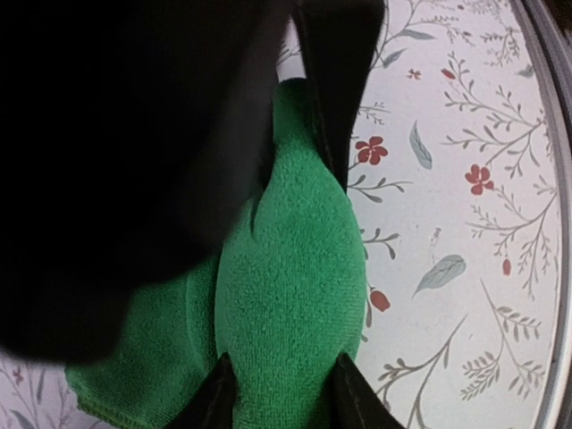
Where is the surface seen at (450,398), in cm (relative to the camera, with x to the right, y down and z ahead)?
(7.6, 8.6, 10.7)

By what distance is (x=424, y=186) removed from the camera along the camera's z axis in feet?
0.476

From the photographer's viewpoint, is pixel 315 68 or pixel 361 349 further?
pixel 361 349

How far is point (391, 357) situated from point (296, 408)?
0.218ft

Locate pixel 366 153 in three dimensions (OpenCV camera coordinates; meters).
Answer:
(0.044, -0.030, 0.156)

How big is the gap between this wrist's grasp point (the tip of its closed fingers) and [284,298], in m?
0.030

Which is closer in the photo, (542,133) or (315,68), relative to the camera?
(315,68)

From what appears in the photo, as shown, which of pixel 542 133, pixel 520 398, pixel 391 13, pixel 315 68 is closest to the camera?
pixel 315 68

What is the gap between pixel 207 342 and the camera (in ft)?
0.347

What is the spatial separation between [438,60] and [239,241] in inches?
7.29

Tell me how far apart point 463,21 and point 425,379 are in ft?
0.850

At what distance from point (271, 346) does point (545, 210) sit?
0.165 metres

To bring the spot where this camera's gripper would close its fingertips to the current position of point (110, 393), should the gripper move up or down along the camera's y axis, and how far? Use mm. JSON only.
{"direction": "down", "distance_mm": 32}

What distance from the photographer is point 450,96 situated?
0.163 metres

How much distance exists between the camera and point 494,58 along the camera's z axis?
172 mm

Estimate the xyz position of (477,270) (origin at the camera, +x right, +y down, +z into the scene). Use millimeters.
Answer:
(94, 29, 126)

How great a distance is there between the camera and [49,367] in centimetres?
13.5

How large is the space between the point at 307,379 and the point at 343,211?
52mm

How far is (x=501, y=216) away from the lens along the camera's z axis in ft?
0.436

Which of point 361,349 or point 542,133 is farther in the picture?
point 542,133

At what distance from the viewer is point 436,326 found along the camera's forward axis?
0.120m

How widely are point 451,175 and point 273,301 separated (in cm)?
12.0

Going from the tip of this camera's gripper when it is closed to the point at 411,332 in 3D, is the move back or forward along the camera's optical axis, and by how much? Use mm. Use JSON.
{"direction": "forward", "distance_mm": 28}

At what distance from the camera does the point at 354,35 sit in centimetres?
6.4

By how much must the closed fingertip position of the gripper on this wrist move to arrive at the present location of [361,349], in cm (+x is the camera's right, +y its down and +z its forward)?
(3.4, 1.0, 2.9)

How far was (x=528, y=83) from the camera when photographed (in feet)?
0.526

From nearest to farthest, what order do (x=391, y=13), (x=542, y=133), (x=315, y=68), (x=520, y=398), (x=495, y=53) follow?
(x=315, y=68), (x=520, y=398), (x=542, y=133), (x=495, y=53), (x=391, y=13)
